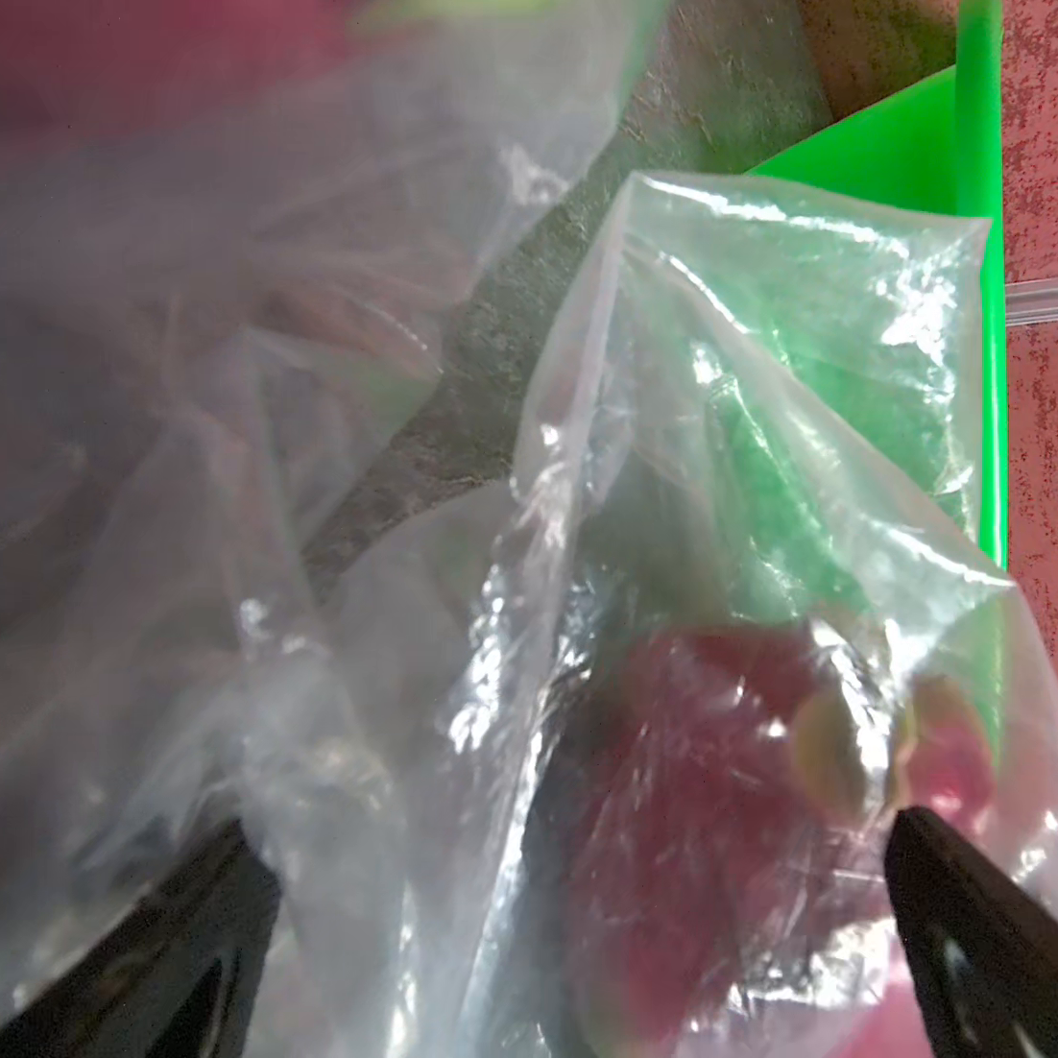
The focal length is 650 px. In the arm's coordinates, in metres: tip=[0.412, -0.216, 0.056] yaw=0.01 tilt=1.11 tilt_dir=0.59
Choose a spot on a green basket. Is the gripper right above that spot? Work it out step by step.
Green basket: at (913, 156)
Spot straight below the gripper: (378, 781)
Offset right in the picture: about 0.105 m
Offset up in the picture: about 0.134 m
Picture right, in the arm's axes = (cos(yaw), sin(yaw)) = (cos(0.01), sin(0.01)) = (1.000, 0.010)
Picture up, in the arm's axes = (-sin(yaw), cos(yaw)) = (-0.010, 1.000)
Move = offset right * picture right + offset up * picture up = 0.105 * (1.000, 0.010) + 0.134 * (-0.010, 1.000) = (0.104, 0.135) m
Goal = tip + move = (0.412, -0.216) + (0.104, 0.135) = (0.516, -0.081) m
Distance to move = sqrt(0.104^2 + 0.135^2) = 0.170 m
Lined up (within 0.02 m)? 0.170 >= 0.02, so no
